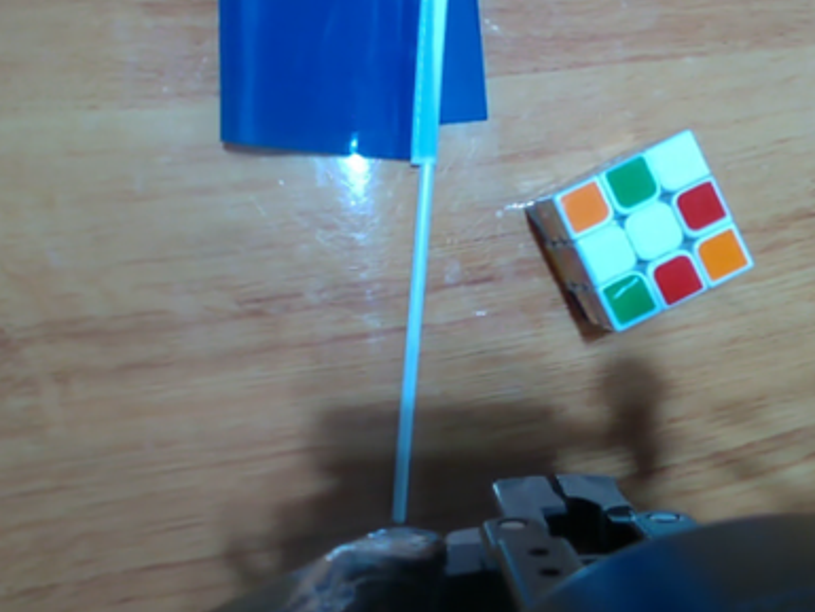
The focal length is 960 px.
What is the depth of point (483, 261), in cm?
39.7
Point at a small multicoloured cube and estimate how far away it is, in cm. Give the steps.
Position in the image: (644, 246)
Edges: (607, 167), (672, 305)
Apparent span = sqrt((672 - 607)^2 + (305 - 167)^2) = 153 px
True span ≈ 5.5 cm
Distance from the camera = focal length * true span / apparent span = 960 * 5.5 / 153 = 34.5 cm
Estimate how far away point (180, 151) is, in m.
0.39
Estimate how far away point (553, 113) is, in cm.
39.6
